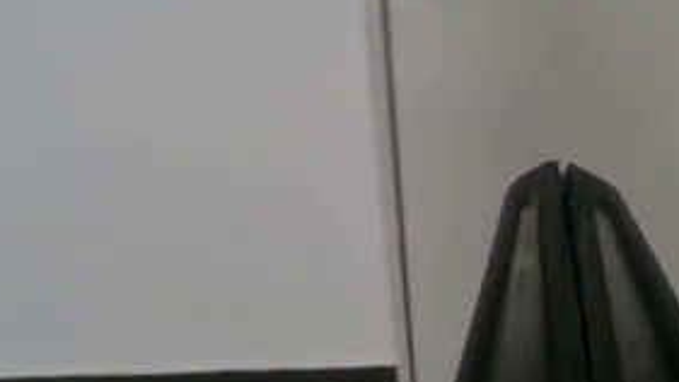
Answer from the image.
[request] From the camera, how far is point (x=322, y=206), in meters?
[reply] around 0.859 m
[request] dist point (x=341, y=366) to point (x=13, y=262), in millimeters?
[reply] around 402 mm
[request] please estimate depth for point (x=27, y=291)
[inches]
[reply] around 38.9 in
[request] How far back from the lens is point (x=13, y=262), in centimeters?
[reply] around 95.7 cm
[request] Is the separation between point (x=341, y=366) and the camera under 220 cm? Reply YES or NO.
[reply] YES
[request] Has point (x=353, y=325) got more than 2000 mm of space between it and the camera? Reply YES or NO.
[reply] NO
